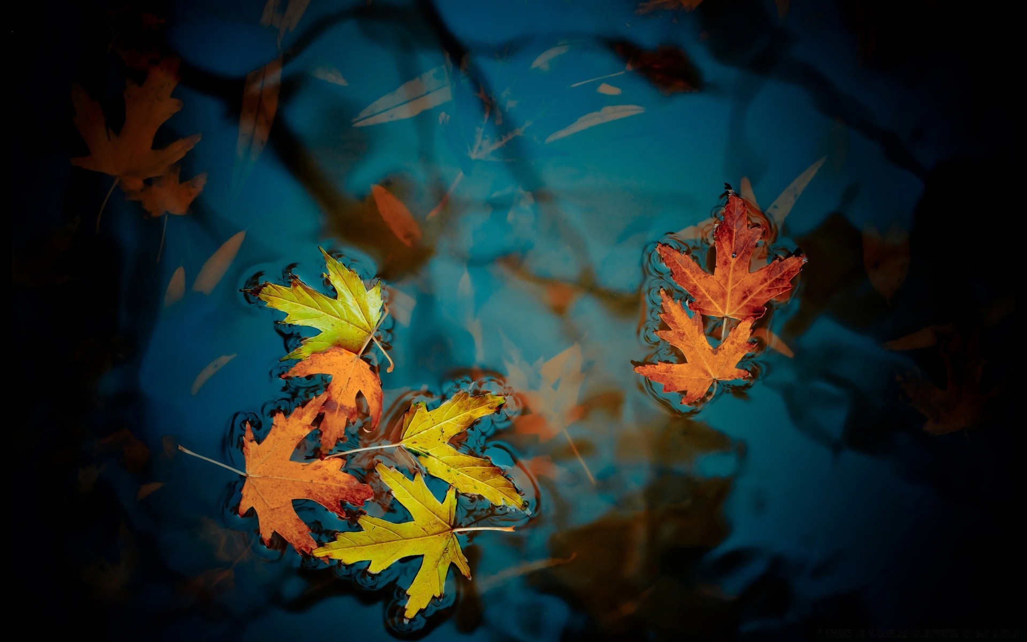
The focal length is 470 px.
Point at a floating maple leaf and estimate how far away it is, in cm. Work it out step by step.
Location: (409, 539)
Endpoints: (314, 551), (512, 528)
Apparent size = √((512 − 314)² + (551 − 528)²) = 199 px
Physical size ≈ 10.2 cm
Distance = focal length × physical size ÷ apparent size = 470 × 10.2 ÷ 199 = 24.1 cm
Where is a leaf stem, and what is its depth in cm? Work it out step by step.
Location: (362, 450)
Endpoints: (324, 457), (401, 444)
Apparent size = √((401 − 324)² + (457 − 444)²) = 78 px
Physical size ≈ 4.2 cm
Distance = focal length × physical size ÷ apparent size = 470 × 4.2 ÷ 78 = 25.3 cm
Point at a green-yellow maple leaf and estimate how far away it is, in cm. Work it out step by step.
Location: (446, 456)
Endpoints: (411, 407), (522, 507)
Apparent size = √((522 − 411)² + (507 − 407)²) = 149 px
Physical size ≈ 7.6 cm
Distance = focal length × physical size ÷ apparent size = 470 × 7.6 ÷ 149 = 24.0 cm
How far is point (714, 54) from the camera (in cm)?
25.2
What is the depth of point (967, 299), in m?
0.26
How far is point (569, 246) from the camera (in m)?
0.25
